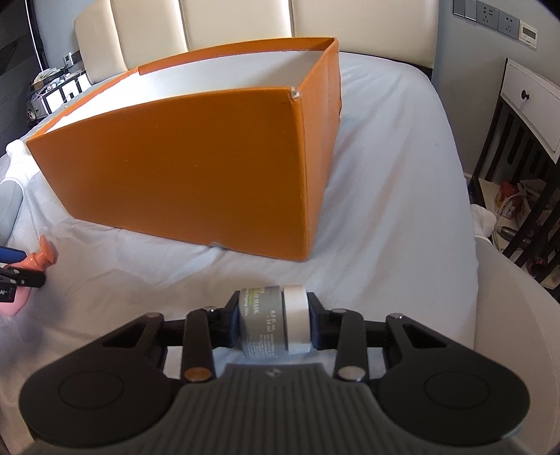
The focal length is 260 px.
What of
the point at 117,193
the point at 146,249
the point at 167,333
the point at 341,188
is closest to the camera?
the point at 167,333

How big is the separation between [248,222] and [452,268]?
156mm

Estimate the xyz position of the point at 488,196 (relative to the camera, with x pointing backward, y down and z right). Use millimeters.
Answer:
(-733, -147, 793)

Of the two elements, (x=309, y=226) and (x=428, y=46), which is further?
(x=428, y=46)

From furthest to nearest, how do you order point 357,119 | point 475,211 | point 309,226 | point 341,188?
point 475,211
point 357,119
point 341,188
point 309,226

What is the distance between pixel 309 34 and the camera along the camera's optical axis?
670mm

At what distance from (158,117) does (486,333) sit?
0.818 ft

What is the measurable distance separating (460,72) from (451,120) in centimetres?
19.9

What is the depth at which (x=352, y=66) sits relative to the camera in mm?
536

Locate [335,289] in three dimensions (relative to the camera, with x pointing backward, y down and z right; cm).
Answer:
(-16.8, 3.5, 3.9)

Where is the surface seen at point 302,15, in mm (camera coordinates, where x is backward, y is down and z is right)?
(-622, -715, 84)

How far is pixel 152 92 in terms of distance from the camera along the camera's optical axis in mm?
327

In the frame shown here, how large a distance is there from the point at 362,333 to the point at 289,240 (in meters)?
0.094

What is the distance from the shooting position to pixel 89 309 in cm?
16.8

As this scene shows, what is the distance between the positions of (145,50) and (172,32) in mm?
211

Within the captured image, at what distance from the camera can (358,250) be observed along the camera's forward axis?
0.611 feet

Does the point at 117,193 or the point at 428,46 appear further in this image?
the point at 428,46

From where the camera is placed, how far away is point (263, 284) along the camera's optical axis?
0.174m

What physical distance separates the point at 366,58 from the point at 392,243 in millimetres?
693

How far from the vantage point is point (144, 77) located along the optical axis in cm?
30.6

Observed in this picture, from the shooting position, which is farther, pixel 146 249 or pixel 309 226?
pixel 146 249

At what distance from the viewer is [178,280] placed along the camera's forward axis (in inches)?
7.16

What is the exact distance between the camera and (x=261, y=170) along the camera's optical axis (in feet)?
0.410
